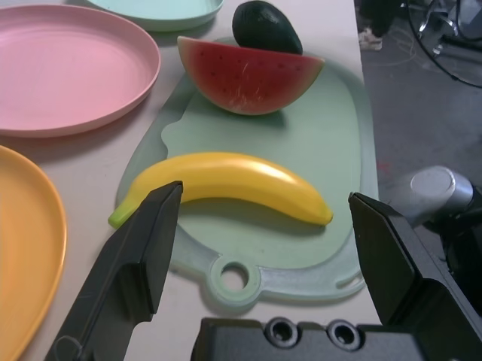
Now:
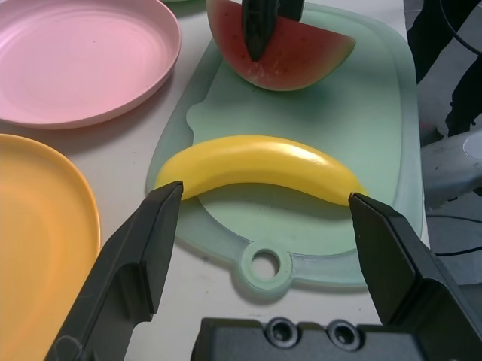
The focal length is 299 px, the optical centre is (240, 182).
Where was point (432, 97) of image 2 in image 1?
[384, 141]
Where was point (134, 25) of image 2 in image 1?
[114, 48]
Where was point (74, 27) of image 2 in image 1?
[53, 44]
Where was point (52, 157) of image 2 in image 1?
[18, 163]
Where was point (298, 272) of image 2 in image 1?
[266, 285]
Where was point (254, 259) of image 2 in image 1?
[223, 271]
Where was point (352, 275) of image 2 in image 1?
[317, 288]
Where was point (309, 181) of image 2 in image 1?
[277, 197]
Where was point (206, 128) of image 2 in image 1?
[180, 146]
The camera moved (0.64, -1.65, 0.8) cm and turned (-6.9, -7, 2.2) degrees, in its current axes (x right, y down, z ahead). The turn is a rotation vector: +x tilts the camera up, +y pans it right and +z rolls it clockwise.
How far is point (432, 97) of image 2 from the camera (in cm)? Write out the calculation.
Match in image 1: (384, 141)
Lens distortion: small
Corrected for the turn = (384, 141) rotated by (6.9, 7, -2.2) degrees = (434, 92)
Parallax in y = 92 − 97 = -5 px, too small to triangulate
Depth by eye ≈ 132.1 cm
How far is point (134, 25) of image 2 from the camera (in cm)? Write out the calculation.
Match in image 1: (114, 48)
Lens distortion: small
Corrected for the turn = (114, 48) rotated by (6.9, 7, -2.2) degrees = (143, 14)
Parallax in y = 14 − 25 = -11 px
Pixels from centre = 14 − 182 = -168 px
Depth = (focal length × move down − pixels from centre × move ahead) ÷ parallax = (299 × (-1.65) − (-168) × 0.8) ÷ (-11) = (-493.35 − (-134.4)) ÷ (-11) = -358.95 ÷ (-11) = 32.6 cm
